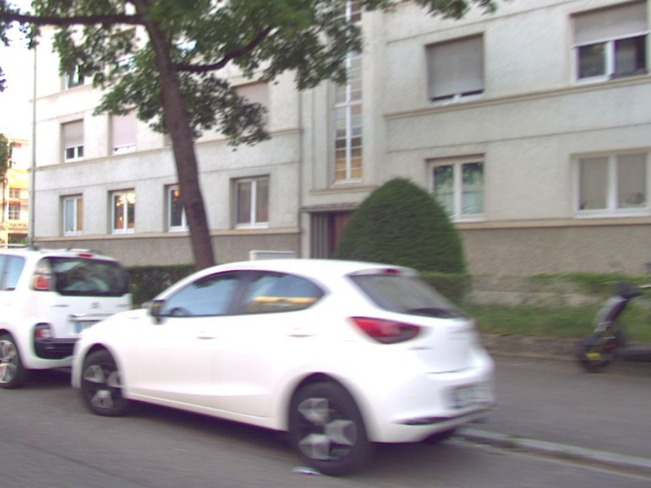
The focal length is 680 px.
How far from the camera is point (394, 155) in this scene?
1925 cm

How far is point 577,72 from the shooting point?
56.1 ft

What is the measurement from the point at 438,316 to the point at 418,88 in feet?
48.4

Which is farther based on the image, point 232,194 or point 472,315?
point 232,194

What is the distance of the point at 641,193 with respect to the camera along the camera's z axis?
1668cm

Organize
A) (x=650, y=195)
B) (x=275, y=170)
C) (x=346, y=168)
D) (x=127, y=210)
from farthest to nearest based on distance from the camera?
(x=127, y=210)
(x=346, y=168)
(x=275, y=170)
(x=650, y=195)

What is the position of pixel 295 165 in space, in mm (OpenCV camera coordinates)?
(-963, -2344, 21016)

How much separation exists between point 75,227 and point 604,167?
19.6 m

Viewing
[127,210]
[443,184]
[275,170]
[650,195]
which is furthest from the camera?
[127,210]

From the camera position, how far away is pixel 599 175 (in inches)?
658

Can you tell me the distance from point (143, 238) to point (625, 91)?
52.1ft

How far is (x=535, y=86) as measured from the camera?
17.3 metres

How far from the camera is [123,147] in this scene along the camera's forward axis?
84.0ft

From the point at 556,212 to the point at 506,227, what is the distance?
3.86 ft

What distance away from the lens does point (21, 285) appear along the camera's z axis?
7357 mm

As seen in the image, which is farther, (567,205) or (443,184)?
(443,184)

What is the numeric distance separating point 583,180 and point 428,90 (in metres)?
4.56

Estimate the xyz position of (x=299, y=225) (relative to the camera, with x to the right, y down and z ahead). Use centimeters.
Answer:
(-82, -53, 2096)

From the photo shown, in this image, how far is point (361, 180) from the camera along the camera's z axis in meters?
20.3

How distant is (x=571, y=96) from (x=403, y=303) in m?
13.6

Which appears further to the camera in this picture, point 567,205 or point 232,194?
point 232,194

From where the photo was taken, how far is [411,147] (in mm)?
18969

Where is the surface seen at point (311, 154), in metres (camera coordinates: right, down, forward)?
(-0.48, -2.64, 20.86)
